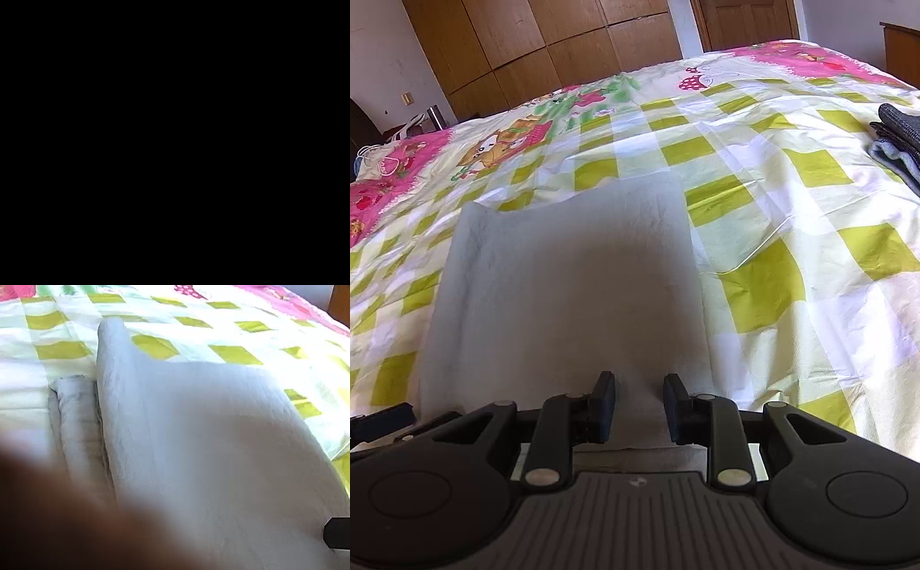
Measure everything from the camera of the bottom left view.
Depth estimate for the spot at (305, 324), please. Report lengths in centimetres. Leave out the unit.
76.6
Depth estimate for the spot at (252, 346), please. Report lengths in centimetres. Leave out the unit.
49.6
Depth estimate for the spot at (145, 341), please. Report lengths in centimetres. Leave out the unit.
41.8
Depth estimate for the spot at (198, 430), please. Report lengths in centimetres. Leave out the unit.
22.4
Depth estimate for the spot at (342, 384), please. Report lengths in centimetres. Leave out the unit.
45.4
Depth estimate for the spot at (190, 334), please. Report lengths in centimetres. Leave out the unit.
48.4
